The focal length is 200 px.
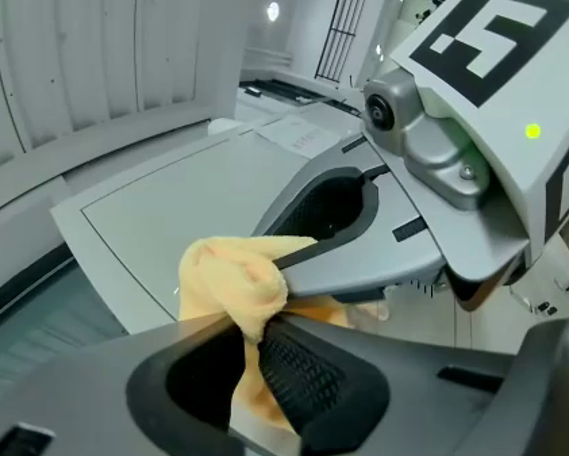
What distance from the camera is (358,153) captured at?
0.387ft

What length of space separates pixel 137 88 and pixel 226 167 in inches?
49.95

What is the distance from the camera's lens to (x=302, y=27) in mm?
4554

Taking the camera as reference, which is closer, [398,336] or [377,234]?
[377,234]

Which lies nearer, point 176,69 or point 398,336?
point 398,336

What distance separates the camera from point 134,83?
2.805 ft

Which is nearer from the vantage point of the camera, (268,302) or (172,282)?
(268,302)

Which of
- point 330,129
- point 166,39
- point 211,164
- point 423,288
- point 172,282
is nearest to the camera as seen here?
point 172,282

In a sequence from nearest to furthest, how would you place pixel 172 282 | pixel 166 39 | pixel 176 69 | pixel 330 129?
pixel 172 282 < pixel 330 129 < pixel 166 39 < pixel 176 69

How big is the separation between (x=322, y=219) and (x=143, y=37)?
147.2 cm

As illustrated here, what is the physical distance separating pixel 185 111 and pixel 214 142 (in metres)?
1.21

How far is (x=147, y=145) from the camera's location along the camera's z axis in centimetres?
100.0

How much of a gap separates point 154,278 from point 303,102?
4213 millimetres

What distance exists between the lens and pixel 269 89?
168.38 inches

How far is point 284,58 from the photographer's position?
520.1cm

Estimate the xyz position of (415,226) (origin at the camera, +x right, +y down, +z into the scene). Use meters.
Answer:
(0.056, 0.000, 0.082)

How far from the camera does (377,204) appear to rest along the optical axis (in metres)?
0.10

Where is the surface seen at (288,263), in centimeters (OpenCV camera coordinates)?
(0.2, 1.9, 10.9)

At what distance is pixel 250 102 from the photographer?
2011mm

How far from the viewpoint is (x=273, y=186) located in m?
0.29

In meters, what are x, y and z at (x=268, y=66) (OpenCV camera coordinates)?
(-0.315, -4.553, 4.817)

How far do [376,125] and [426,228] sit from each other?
5.7 centimetres

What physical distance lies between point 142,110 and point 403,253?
1.56 m
